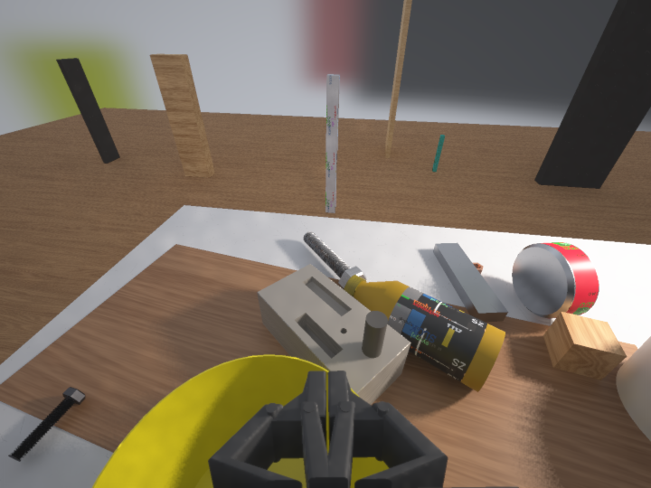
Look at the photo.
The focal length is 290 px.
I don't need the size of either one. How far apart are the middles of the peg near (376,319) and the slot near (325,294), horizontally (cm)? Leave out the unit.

7.4

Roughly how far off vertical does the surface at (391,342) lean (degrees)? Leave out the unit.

90

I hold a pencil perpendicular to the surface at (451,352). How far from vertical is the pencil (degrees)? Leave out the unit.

60

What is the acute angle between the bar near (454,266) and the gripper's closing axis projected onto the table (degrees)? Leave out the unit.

87

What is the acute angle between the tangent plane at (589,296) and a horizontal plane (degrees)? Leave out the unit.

72

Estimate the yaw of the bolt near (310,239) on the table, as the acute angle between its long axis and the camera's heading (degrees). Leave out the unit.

32

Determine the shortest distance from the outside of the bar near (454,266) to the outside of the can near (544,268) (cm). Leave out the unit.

3.5

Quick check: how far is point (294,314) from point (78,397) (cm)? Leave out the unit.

19.9

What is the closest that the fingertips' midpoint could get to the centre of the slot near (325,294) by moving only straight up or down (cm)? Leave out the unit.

13.7

